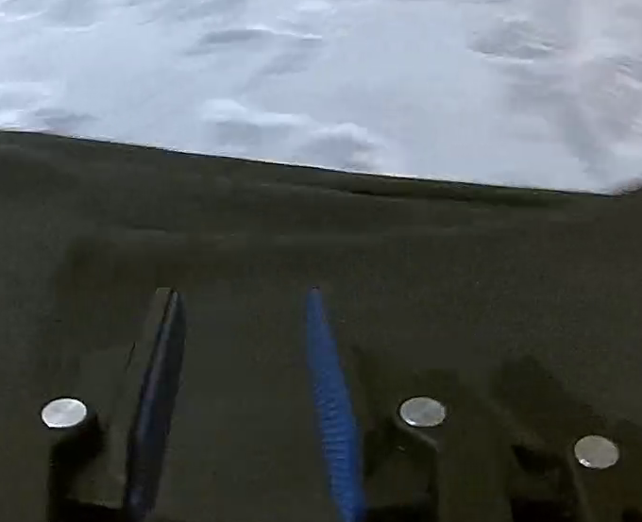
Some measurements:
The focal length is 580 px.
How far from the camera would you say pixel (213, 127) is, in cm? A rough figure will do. Roughly 28 centimeters.
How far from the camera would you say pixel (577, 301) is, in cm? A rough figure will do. Roughly 22 centimeters.
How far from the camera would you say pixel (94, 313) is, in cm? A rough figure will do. Roughly 22 centimeters.
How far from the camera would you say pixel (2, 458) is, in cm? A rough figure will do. Roughly 7 centimeters.
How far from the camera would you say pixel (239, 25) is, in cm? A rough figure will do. Roughly 32 centimeters.
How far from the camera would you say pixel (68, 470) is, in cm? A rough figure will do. Roughly 7 centimeters.
